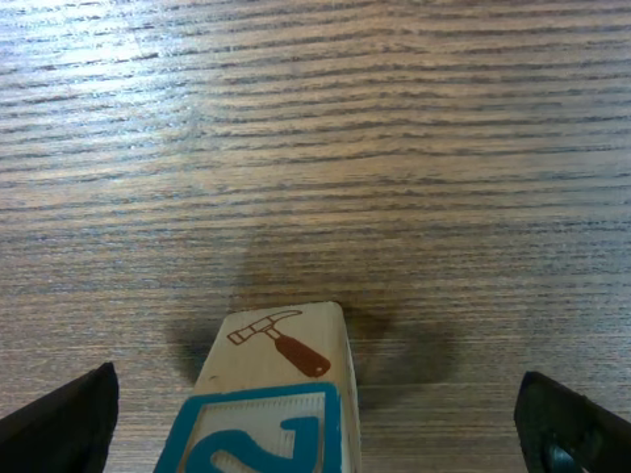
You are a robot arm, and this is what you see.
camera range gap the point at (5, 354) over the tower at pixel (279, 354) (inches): 1.1
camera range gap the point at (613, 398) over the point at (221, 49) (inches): 1.0
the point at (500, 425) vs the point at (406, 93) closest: point at (406, 93)
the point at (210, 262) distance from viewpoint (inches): 4.1
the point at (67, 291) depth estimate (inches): 4.3
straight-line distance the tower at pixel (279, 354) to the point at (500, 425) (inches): 2.8
